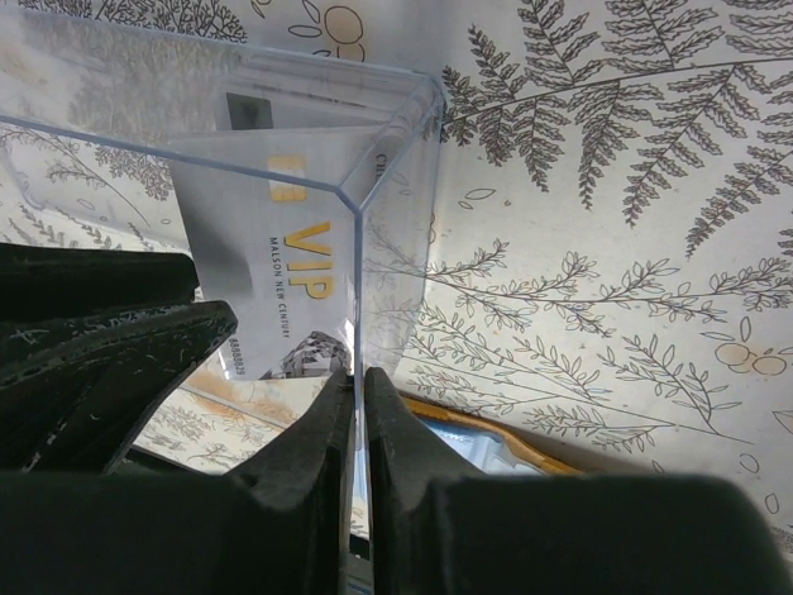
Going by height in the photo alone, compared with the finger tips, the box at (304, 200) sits higher.
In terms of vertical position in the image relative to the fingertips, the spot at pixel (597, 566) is further down.
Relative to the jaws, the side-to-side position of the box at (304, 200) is 14 mm left.
